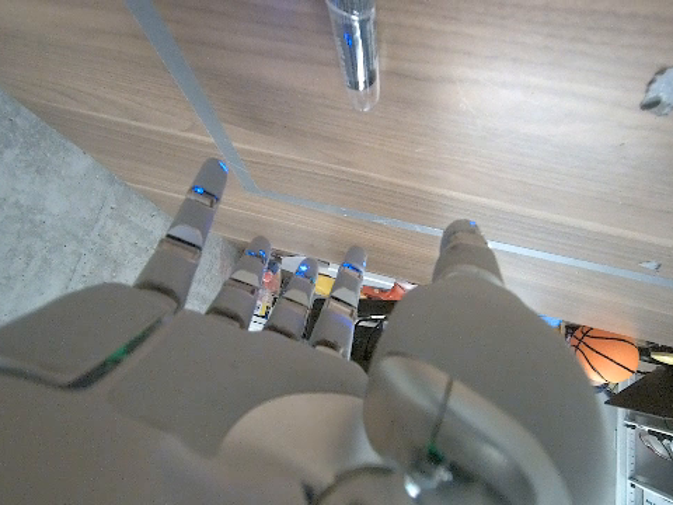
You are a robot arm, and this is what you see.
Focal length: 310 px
**I want to know how far the surface at (452,138) is from the camera. [cm]**
approximately 20.9 cm

**For this photo, is the surface at (105,253) or the surface at (397,42) closer to the camera?**
the surface at (397,42)

**How far is the surface at (621,272) from where the picture was taken? [cm]**
approximately 33.5 cm

**Figure out whether the surface at (321,198) or the surface at (665,477) is nearer the camera.**
the surface at (321,198)

**What's the straight distance from the surface at (397,42) over to the surface at (665,477)? [cm]**
approximately 278.9 cm

